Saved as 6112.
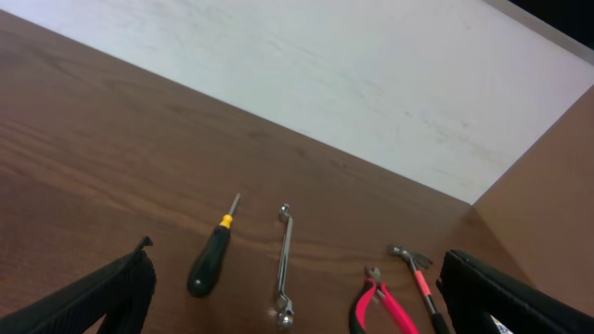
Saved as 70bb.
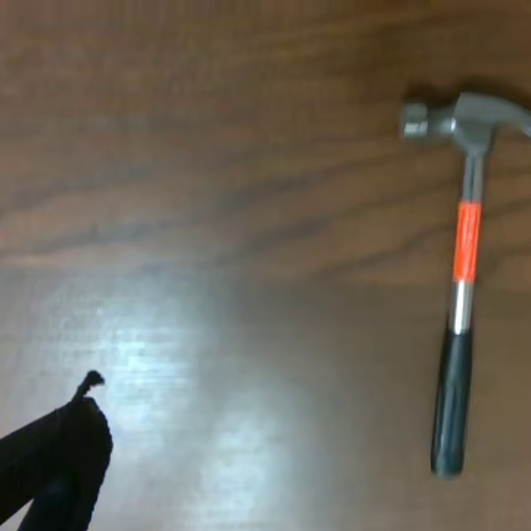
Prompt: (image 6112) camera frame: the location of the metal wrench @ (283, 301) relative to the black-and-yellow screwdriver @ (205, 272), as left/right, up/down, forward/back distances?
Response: 6.5cm right / 3.6cm down / 2.3cm forward.

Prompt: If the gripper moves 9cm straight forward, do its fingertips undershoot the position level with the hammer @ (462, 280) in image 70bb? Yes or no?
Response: Yes.

